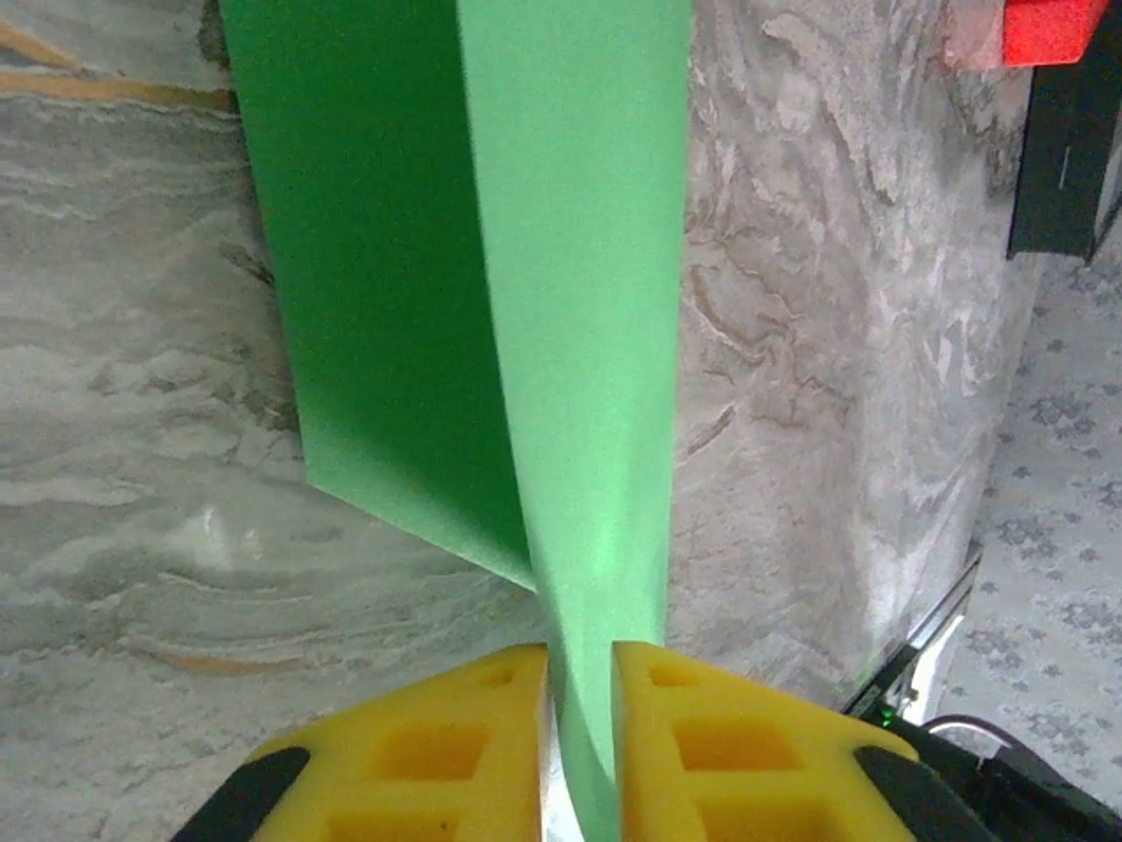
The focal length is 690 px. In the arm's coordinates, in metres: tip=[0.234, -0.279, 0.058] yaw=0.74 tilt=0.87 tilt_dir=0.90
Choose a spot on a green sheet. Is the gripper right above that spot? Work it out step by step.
Green sheet: pixel (468, 162)
Going straight down, the gripper lands at: (386, 567)
Error right in the image ≈ -0.009 m (measured in the arm's xy plane; from this camera angle, the point appears right of the landing spot)
Error up in the image ≈ 0.065 m
Image right, in the arm's axes = (cos(yaw), sin(yaw)) = (cos(0.74), sin(0.74)) = (0.738, 0.674)
Image up, in the arm's axes = (-sin(yaw), cos(yaw)) = (-0.674, 0.738)
Move = error right × image right + error up × image up = -0.009 × (0.738, 0.674) + 0.065 × (-0.674, 0.738) = (-0.050, 0.042) m
Target = tip + move = (0.234, -0.279) + (-0.050, 0.042) = (0.184, -0.237) m
Distance to move = √((-0.050)² + 0.042²) = 0.065 m
Lined up (within 0.02 m)? 0.065 ≥ 0.02, so no
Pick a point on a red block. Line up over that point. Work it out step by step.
Red block: pixel (1045, 30)
Going straight down, the gripper lands at: (386, 567)
Error right in the image ≈ 0.325 m
Error up in the image ≈ 0.126 m
Image right, in the arm's axes = (cos(yaw), sin(yaw)) = (cos(0.74), sin(0.74)) = (0.738, 0.674)
Image up, in the arm's axes = (-sin(yaw), cos(yaw)) = (-0.674, 0.738)
Move = error right × image right + error up × image up = 0.325 × (0.738, 0.674) + 0.126 × (-0.674, 0.738) = (0.155, 0.312) m
Target = tip + move = (0.234, -0.279) + (0.155, 0.312) = (0.389, 0.033) m
Distance to move = √(0.155² + 0.312²) = 0.348 m
Already lined up (within 0.02 m)? 0.348 ≥ 0.02, so no
